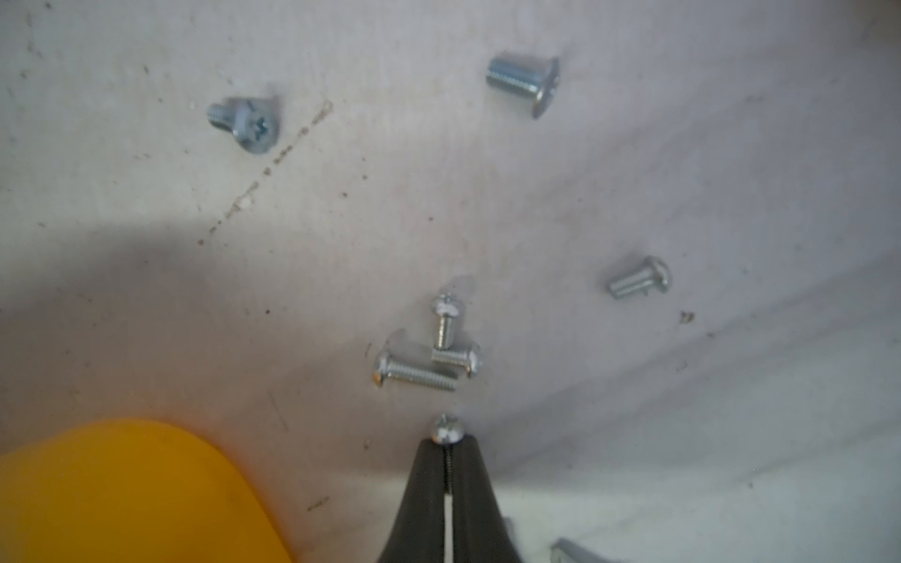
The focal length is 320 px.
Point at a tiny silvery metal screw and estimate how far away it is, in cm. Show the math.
Pixel: (245, 118)
Edges: (233, 135), (259, 100)
Size in the image = sqrt((259 - 233)^2 + (135 - 100)^2) = 44 px
True size ≈ 1.1 cm
Depth = focal length * true size / size in the image = 320 * 1.1 / 44 = 8.0 cm
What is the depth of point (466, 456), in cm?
8.3
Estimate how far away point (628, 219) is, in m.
0.08
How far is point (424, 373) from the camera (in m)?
0.09
